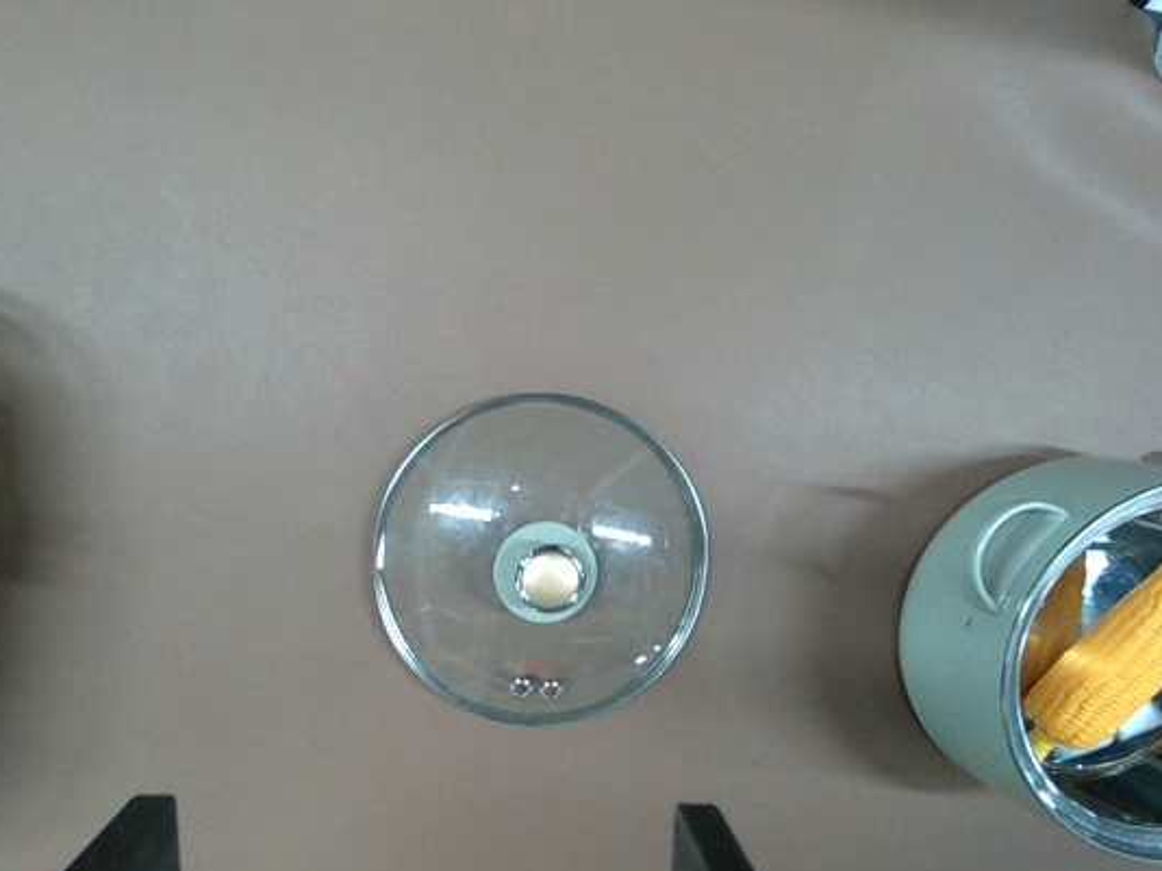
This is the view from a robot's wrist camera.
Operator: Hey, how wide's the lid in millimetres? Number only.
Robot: 242
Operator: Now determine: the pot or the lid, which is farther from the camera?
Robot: lid
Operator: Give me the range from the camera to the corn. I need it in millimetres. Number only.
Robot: 537
